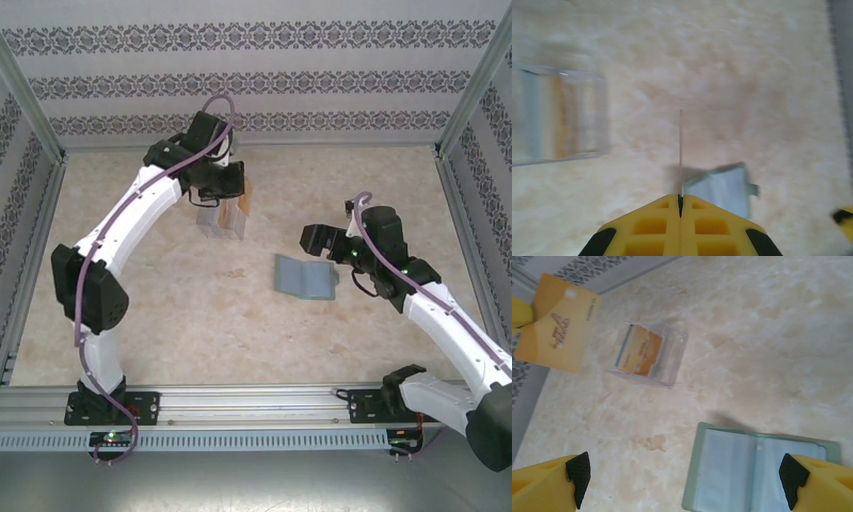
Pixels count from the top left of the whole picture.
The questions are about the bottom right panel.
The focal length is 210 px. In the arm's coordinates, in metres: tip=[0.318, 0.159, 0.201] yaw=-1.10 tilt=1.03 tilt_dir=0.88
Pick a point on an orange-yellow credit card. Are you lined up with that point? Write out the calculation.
Orange-yellow credit card: at (557, 323)
Going straight down, the gripper lands at: (773, 478)
Gap right in the image ≈ -0.131 m
Gap up in the image ≈ 0.134 m
Image right, in the arm's axes = (cos(yaw), sin(yaw)) = (cos(-1.10), sin(-1.10)) = (0.454, -0.891)
Image up, in the arm's axes = (-sin(yaw), cos(yaw)) = (0.891, 0.454)
Move = gap right * image right + gap up * image up = -0.131 * (0.454, -0.891) + 0.134 * (0.891, 0.454) = (0.060, 0.178) m
New position = tip + move = (0.318, 0.159) + (0.060, 0.178) = (0.378, 0.337) m
Distance to move = sqrt(0.060^2 + 0.178^2) = 0.188 m
Lined up (within 0.02 m)? 0.188 >= 0.02, so no
